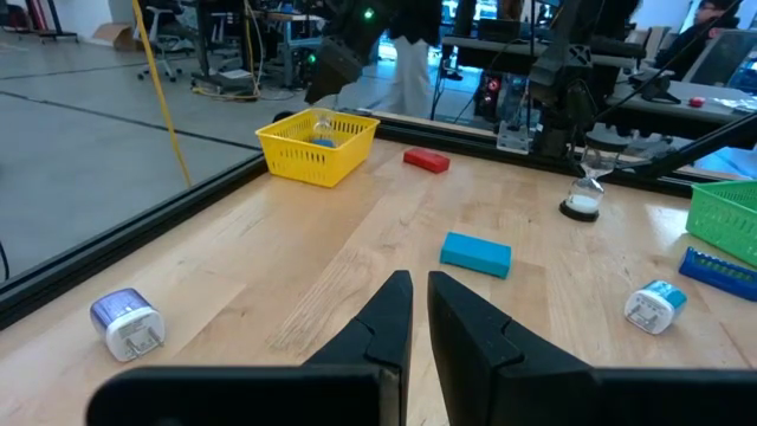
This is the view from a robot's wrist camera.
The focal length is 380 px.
Relative to the end effector, the blue rectangle near (474, 253) falls on the right.
The approach-axis offset between the TCP and the blue rectangle near (474, 253) is 0.220 m.
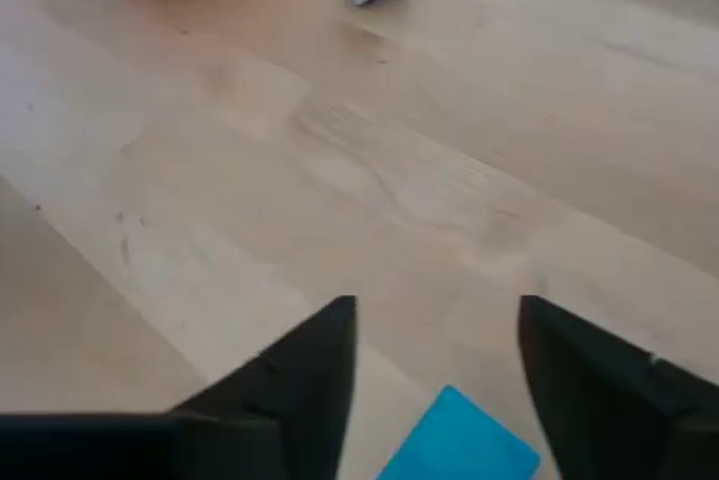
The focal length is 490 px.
Relative to the end effector, the blue block near (463, 461) falls on the right.
The approach-axis offset between the TCP and the blue block near (463, 461) is 0.012 m.
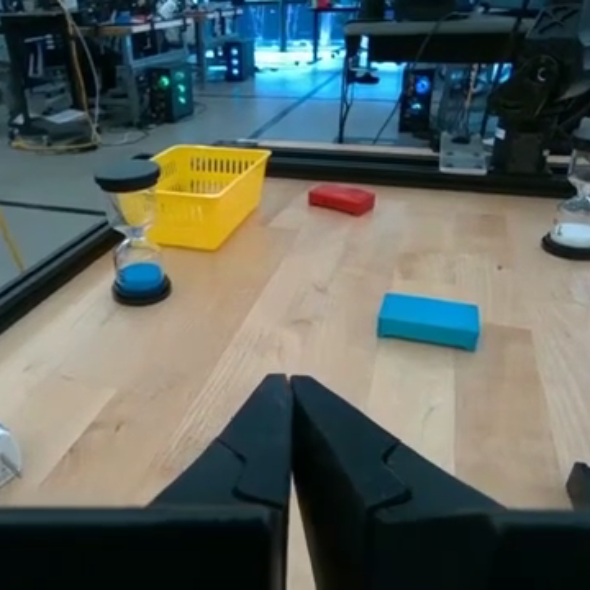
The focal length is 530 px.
Relative to the end effector, the blue block near (417, 318) falls on the right.
The approach-axis offset between the TCP and the blue block near (417, 318) is 0.221 m.
